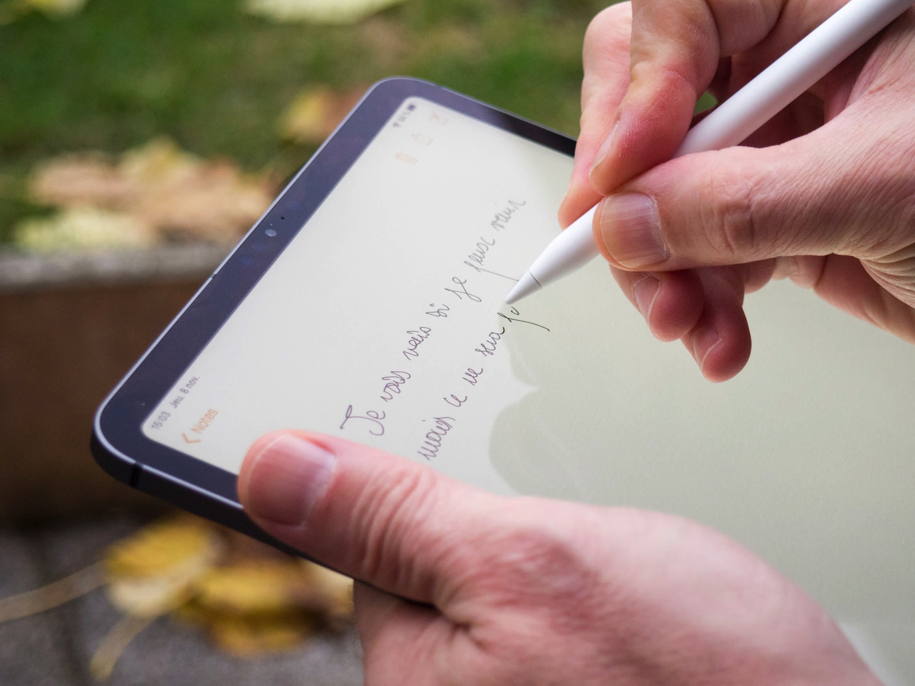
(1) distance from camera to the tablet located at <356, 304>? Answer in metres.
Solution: 0.303
